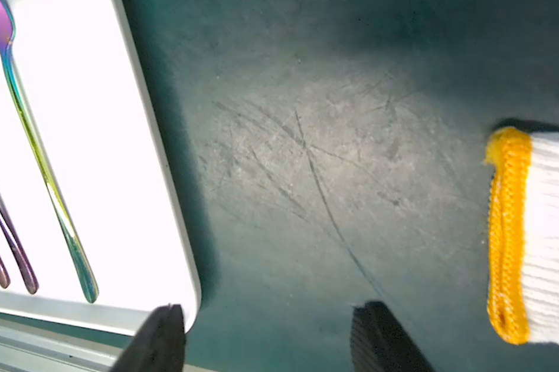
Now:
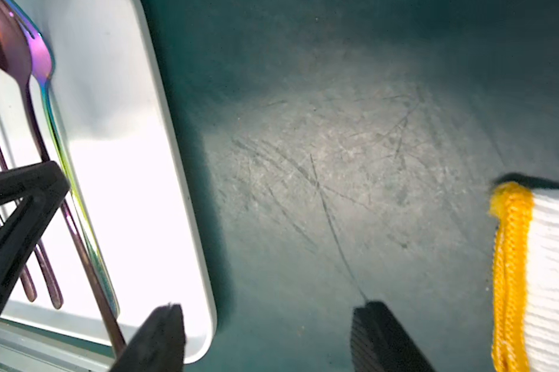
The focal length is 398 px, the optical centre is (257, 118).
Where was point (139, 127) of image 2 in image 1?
[111, 93]
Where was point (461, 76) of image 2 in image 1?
[455, 16]
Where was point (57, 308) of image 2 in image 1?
[32, 293]
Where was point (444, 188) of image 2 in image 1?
[437, 139]
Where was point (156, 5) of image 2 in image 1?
out of view
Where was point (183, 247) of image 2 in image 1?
[164, 219]
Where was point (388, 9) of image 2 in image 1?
out of view
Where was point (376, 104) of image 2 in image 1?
[365, 52]
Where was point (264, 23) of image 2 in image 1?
out of view
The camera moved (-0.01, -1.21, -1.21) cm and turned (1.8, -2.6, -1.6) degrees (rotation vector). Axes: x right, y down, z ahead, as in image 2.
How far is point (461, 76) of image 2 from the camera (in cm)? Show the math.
In image 1: (455, 16)
Lens distortion: small, but non-square pixels can throw off triangulation
Depth ≈ 14.5 cm
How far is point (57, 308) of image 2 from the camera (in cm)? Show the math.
In image 1: (32, 293)
Lens distortion: small, but non-square pixels can throw off triangulation
Depth ≈ 28.8 cm
